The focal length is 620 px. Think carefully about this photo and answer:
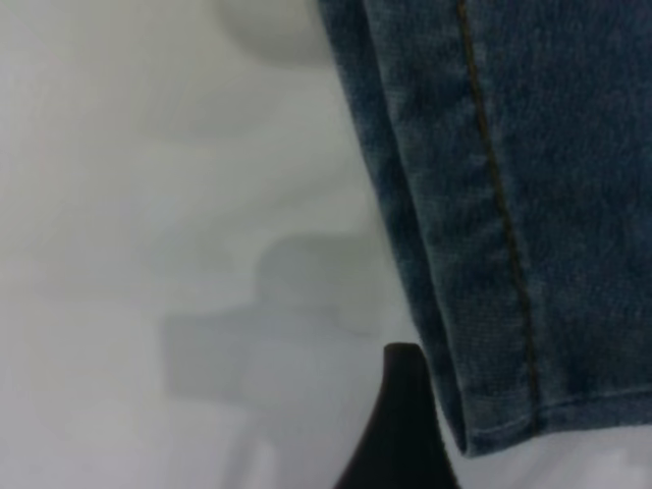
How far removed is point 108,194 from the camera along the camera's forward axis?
0.473 ft

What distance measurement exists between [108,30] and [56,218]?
4.4cm

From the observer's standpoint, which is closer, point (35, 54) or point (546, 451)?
point (35, 54)

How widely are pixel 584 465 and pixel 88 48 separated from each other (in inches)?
6.39

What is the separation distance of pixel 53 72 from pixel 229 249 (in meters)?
0.053

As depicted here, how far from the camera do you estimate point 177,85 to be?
136 millimetres

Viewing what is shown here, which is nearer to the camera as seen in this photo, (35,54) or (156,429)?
(35,54)

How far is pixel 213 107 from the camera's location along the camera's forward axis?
13.7cm

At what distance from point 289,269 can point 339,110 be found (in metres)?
0.039

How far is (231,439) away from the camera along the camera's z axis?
0.165 m

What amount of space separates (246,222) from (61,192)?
0.042 meters

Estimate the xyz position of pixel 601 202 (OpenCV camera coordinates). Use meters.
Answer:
(0.062, -0.012, 0.144)

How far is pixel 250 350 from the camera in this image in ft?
0.513

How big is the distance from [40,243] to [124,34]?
0.053 meters

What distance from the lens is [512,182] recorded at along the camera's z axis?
14.4 centimetres

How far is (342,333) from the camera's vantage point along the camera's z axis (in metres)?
0.157

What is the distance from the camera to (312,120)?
13.8 centimetres

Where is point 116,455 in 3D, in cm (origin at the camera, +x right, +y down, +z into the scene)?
(-5.7, 5.4, 16.7)

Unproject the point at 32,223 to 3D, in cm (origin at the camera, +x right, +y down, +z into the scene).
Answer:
(-6.9, -0.7, 14.6)

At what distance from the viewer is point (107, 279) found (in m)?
0.152

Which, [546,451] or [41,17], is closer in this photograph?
[41,17]
